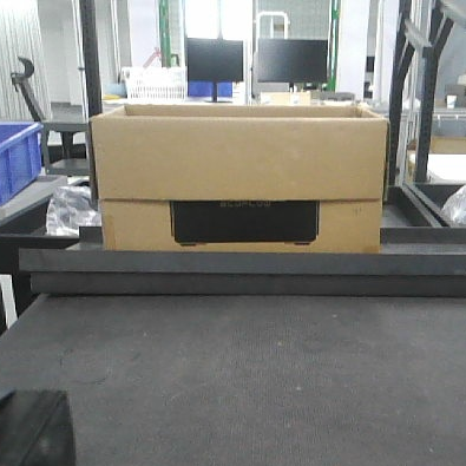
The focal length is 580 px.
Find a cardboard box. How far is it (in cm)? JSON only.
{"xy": [204, 177], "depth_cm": 91.7}
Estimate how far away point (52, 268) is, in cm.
93.7
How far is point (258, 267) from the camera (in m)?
0.947
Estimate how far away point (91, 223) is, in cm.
144.1
